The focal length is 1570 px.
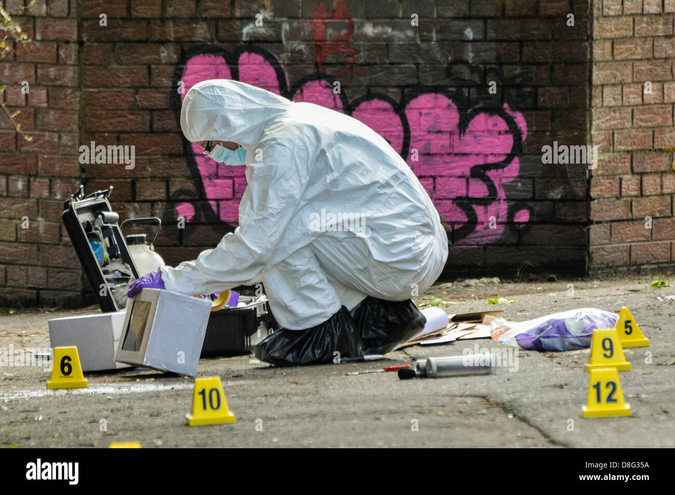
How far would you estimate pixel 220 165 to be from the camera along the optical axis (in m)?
14.3

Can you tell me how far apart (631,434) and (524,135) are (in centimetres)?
944

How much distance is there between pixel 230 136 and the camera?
8.27 metres

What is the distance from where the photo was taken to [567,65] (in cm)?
1428

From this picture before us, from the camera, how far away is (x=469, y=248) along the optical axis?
14.6m

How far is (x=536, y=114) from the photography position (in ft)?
47.3

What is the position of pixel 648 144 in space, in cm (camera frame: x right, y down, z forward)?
(291, -96, 1474)

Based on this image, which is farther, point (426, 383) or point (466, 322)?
point (466, 322)

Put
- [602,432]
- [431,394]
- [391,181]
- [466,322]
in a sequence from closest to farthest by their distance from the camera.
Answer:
[602,432]
[431,394]
[391,181]
[466,322]

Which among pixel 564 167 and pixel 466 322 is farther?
pixel 564 167

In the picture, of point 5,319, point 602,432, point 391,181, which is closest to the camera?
point 602,432

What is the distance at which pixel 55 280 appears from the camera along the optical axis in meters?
14.1

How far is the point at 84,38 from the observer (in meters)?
13.9

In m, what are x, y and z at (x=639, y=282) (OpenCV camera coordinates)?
(2.70, 0.32, 14.04)

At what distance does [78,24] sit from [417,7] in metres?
3.04

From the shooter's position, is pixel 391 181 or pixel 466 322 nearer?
pixel 391 181

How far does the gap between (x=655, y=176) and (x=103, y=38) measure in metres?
5.28

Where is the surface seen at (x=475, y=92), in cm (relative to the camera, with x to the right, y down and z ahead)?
(127, -142, 1445)

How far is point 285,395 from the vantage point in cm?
696

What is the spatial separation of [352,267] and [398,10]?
21.2 feet

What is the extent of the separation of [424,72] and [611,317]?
5.86 metres

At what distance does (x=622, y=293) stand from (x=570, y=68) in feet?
8.32

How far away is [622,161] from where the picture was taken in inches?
574
